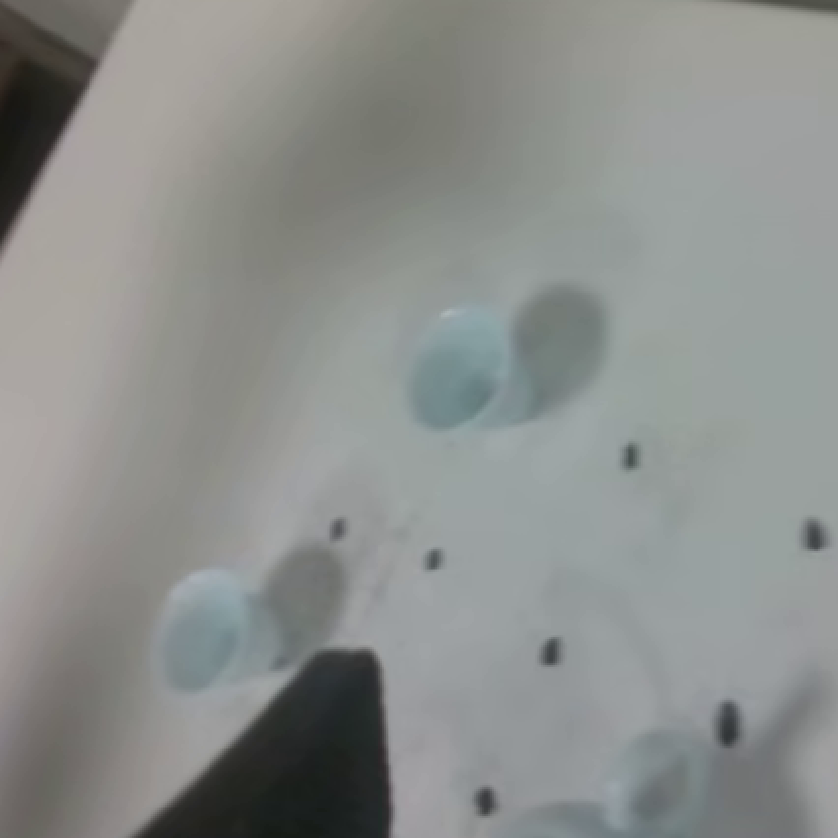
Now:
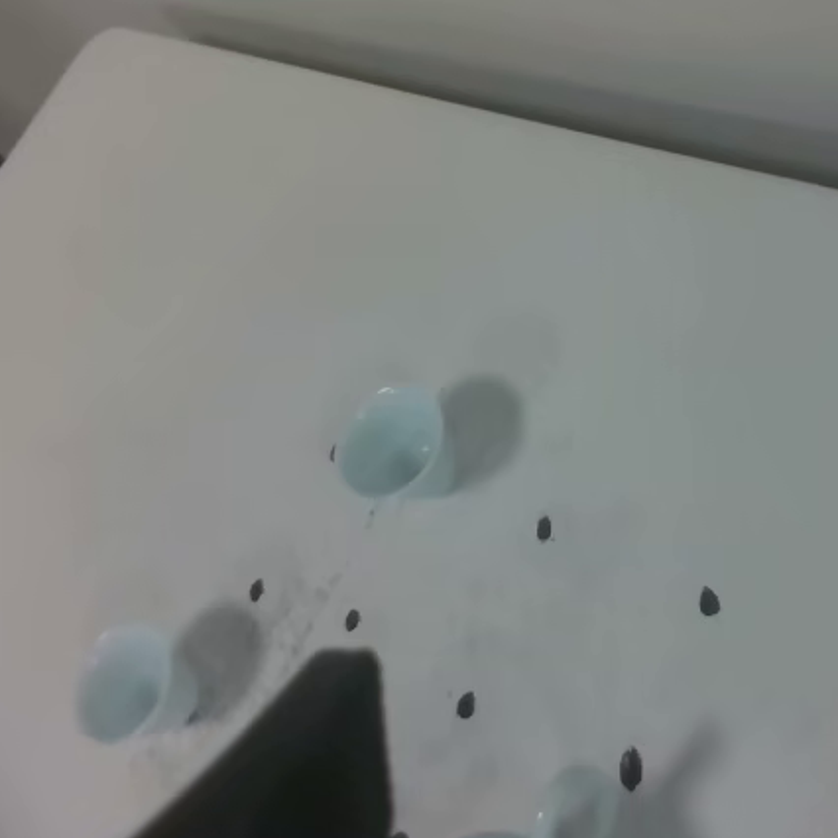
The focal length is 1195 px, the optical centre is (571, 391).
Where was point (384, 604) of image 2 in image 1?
[465, 542]
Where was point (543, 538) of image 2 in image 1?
[630, 466]
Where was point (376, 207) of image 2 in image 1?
[446, 107]
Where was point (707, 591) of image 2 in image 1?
[811, 523]
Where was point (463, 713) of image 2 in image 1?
[547, 660]
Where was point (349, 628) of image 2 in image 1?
[429, 568]
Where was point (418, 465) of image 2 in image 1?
[489, 393]
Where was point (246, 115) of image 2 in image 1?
[314, 17]
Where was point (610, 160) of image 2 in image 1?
[694, 30]
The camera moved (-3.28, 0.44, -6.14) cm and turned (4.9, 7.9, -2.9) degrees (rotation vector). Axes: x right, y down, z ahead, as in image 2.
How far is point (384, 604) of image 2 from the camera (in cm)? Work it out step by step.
In image 1: (465, 542)
Lens distortion: small
With the camera's turn undone = (465, 542) rotated by (-4.9, -7.9, 2.9) degrees = (282, 642)
Shift in x = 282 - 384 = -102 px
Pixels from centre = 282 - 571 = -289 px
Depth = (focal length * move right - pixels from centre * move ahead) / shift = (1195 * (-3.28) - (-289) * (-6.14)) / (-102) = (-3919.6 - 1774.46) / (-102) = -5694.06 / (-102) = 55.8 cm
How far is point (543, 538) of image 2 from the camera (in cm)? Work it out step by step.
In image 1: (630, 466)
Lens distortion: small
With the camera's turn undone = (630, 466) rotated by (-4.9, -7.9, 2.9) degrees = (458, 569)
Shift in x = 458 - 543 = -85 px
Pixels from centre = 458 - 571 = -113 px
Depth = (focal length * move right - pixels from centre * move ahead) / shift = (1195 * (-3.28) - (-113) * (-6.14)) / (-85) = (-3919.6 - 693.82) / (-85) = -4613.42 / (-85) = 54.3 cm
